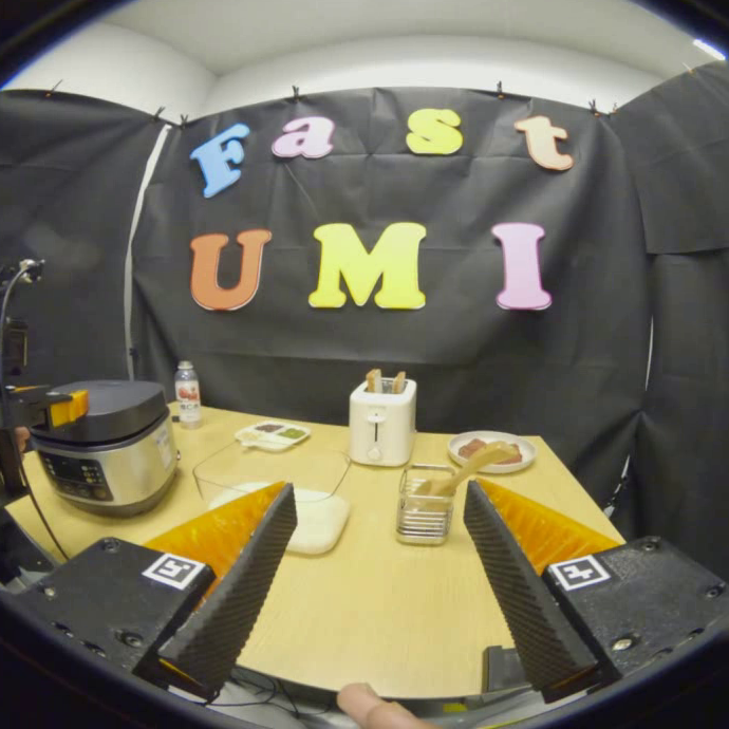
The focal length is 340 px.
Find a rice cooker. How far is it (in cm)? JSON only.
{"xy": [106, 460], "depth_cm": 31.9}
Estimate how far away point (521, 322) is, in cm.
89.1
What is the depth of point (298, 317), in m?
0.992
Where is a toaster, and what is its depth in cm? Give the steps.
Location: (382, 423)
Edges: (348, 418), (414, 419)
Size in the image = √((414 − 348)² + (419 − 418)²) = 66 px
Physical size ≈ 12.9 cm
Distance = focal length × physical size ÷ size in the image = 340 × 12.9 ÷ 66 = 66.5 cm
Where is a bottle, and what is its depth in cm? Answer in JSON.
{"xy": [186, 394], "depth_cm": 75.0}
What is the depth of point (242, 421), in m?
0.885
